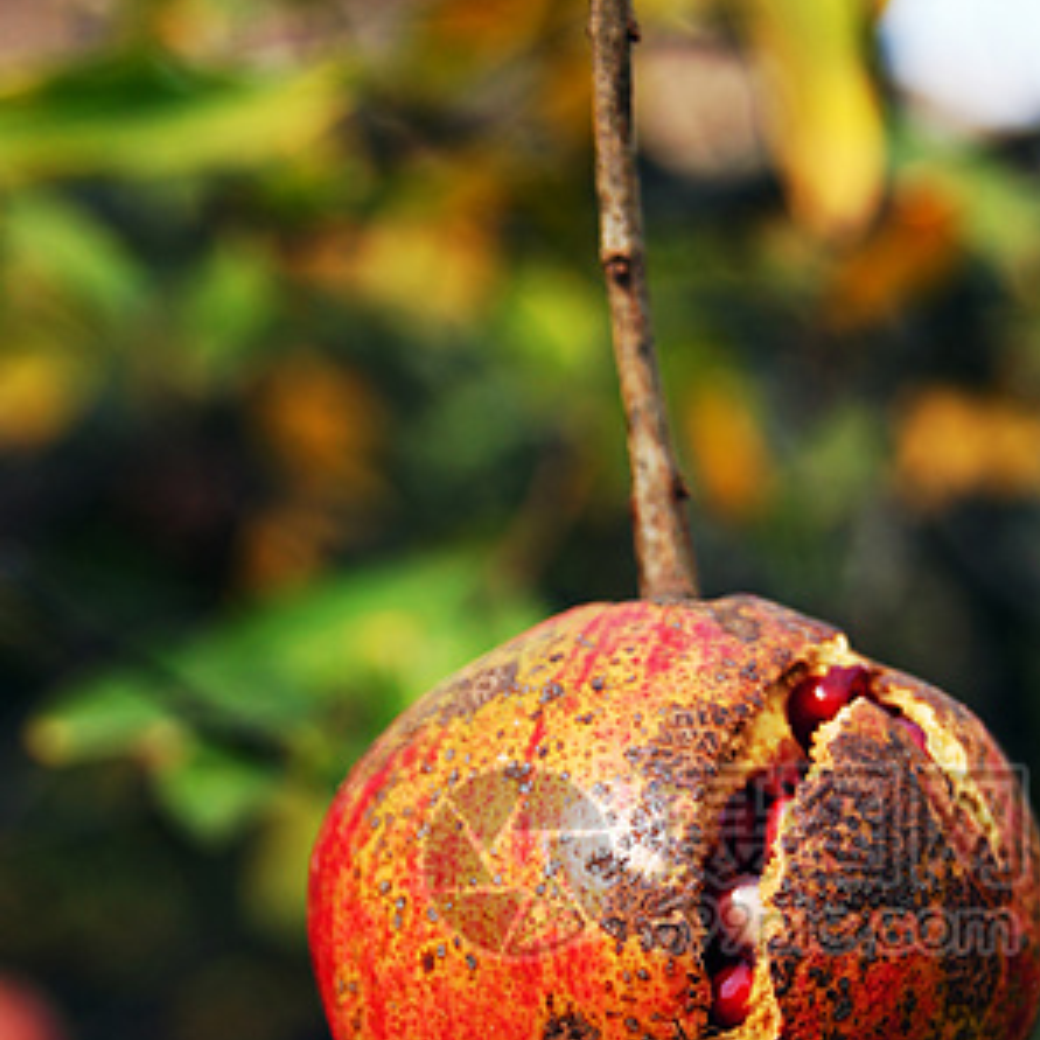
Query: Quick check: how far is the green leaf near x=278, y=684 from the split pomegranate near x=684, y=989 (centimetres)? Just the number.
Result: 21.0
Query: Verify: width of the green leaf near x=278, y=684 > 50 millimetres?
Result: No.
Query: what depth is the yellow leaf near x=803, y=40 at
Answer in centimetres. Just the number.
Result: 41.4
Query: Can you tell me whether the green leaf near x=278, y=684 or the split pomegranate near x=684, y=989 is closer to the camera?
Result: split pomegranate
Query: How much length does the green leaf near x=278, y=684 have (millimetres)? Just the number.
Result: 77
